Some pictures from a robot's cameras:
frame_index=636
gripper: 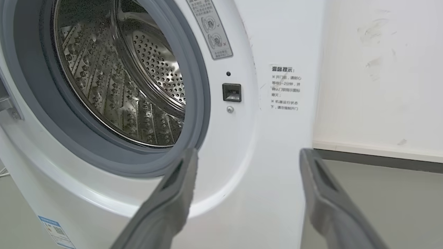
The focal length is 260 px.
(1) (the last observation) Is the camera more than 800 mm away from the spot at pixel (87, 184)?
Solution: no
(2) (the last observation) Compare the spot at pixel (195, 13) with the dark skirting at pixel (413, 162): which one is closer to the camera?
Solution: the spot at pixel (195, 13)
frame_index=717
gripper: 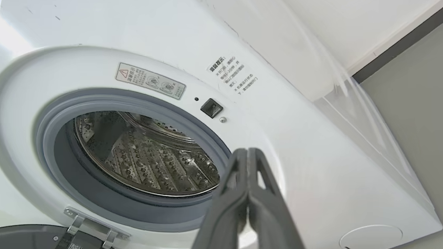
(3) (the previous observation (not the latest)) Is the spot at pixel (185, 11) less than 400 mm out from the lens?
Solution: yes
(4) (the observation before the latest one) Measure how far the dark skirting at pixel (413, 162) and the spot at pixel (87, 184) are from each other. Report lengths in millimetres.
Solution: 967 mm
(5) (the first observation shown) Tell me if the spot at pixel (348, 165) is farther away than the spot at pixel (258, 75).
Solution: yes
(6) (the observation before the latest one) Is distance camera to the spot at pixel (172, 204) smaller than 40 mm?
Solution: no
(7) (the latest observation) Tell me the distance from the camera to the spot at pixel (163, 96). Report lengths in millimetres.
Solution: 340 mm
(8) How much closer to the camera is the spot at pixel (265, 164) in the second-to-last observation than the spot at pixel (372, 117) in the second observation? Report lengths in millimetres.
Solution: 259 mm
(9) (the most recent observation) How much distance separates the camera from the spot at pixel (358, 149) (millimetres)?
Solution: 325 mm
